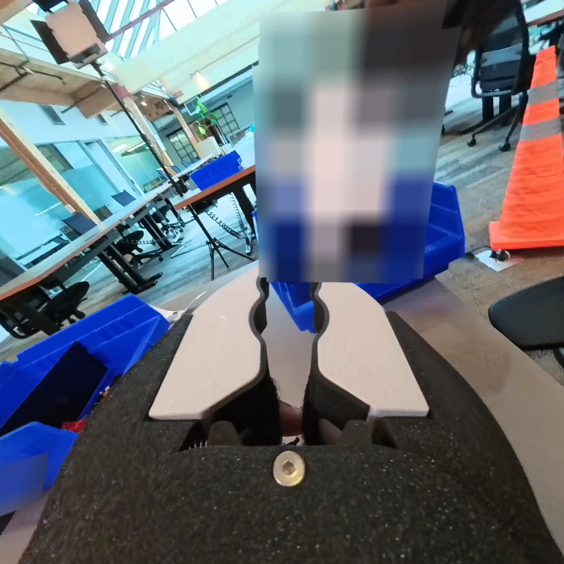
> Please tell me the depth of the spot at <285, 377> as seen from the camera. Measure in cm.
The camera is 29.6 centimetres from the spot at <285, 377>.
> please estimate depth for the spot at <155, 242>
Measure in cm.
That's 432.7 centimetres.
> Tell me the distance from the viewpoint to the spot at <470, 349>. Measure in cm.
Roughly 22.8 centimetres.
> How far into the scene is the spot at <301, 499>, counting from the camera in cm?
4.5 centimetres.
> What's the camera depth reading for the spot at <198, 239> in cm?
That's 388.5 centimetres.
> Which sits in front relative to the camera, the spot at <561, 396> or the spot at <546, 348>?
Going with the spot at <561, 396>.
